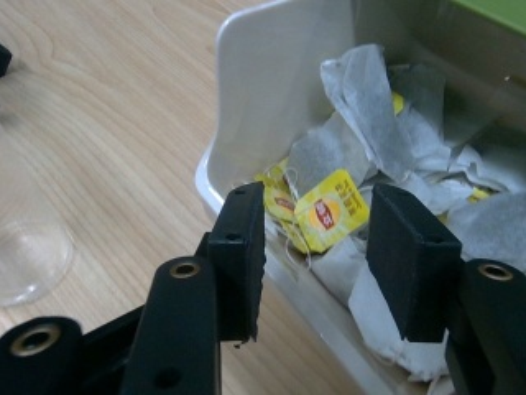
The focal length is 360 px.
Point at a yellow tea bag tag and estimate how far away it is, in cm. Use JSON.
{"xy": [332, 209], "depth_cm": 15.6}
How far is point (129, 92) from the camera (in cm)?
27.3
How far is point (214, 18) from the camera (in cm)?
34.9
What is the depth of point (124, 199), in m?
0.212
